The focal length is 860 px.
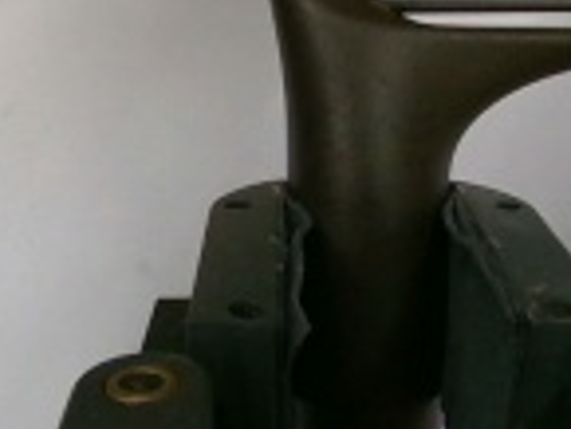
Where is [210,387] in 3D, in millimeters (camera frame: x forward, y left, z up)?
(72, 6, -15)

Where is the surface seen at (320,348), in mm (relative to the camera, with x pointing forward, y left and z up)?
(95, -4, -15)

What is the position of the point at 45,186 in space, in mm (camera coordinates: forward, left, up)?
(181, 50, 6)

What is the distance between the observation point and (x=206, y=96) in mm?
186

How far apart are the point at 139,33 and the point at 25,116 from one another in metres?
0.031

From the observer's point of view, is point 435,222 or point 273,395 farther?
point 435,222

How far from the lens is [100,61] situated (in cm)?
19.4

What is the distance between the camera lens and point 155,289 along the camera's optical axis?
0.553 ft

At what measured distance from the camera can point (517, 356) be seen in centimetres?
7.5

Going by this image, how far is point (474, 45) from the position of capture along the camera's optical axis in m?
0.088

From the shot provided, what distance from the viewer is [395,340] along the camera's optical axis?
94 millimetres

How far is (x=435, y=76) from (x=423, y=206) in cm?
1.4

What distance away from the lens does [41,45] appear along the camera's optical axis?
0.198 meters

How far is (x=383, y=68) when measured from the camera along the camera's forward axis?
8.8 cm

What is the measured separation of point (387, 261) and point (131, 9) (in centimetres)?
12.6

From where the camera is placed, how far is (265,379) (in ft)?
0.247

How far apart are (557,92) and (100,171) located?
96 millimetres

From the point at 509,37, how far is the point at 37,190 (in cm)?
12.0
